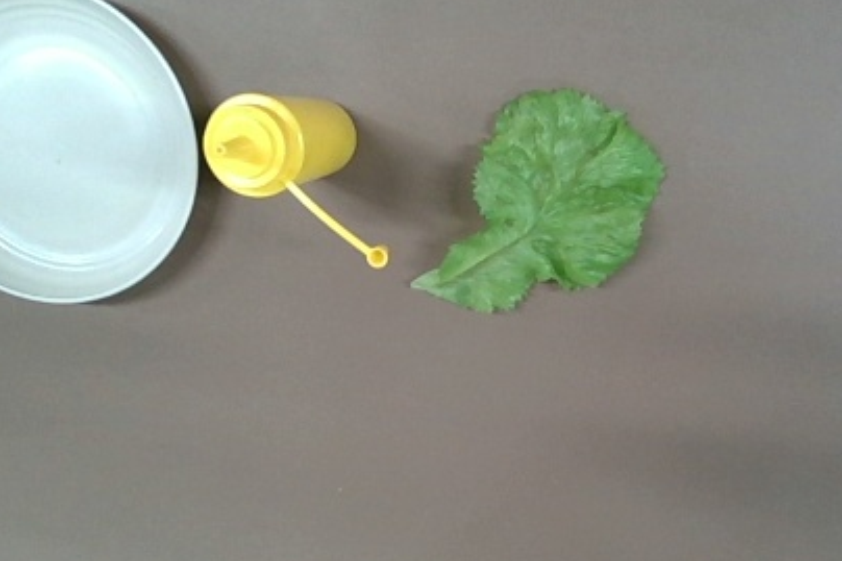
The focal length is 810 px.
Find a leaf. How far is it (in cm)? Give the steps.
Position in the image: (567, 180)
Endpoints: (503, 309), (606, 106)
Apparent size = sqrt((606 - 503)^2 + (309 - 106)^2) = 228 px
Physical size: about 14.2 cm
Distance = focal length * physical size / apparent size = 810 * 14.2 / 228 = 50.4 cm
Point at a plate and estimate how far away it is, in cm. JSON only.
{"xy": [34, 117], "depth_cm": 50.9}
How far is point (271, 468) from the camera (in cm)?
57.7
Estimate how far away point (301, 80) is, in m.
0.502
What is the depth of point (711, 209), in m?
0.513
